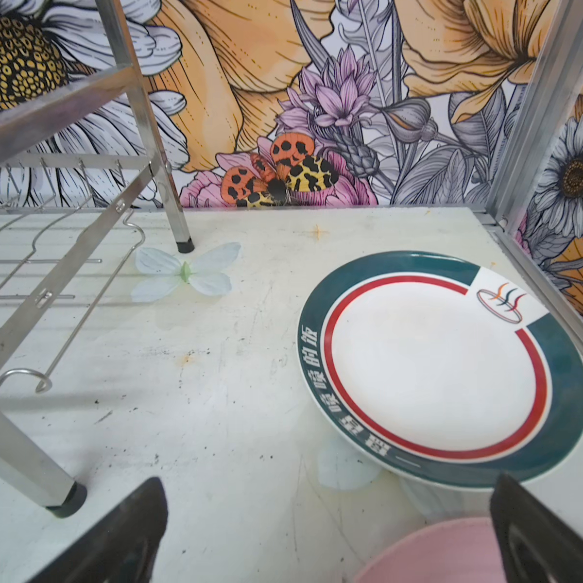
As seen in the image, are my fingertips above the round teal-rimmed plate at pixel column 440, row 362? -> No.
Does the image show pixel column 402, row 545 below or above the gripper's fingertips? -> Pixel column 402, row 545 appears below the gripper's fingertips in the image.
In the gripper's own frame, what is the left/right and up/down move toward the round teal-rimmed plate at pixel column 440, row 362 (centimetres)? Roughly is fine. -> Go 8 centimetres right and 6 centimetres down.
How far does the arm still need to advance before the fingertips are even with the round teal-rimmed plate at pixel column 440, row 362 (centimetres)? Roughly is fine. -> About 14 centimetres along the axis.
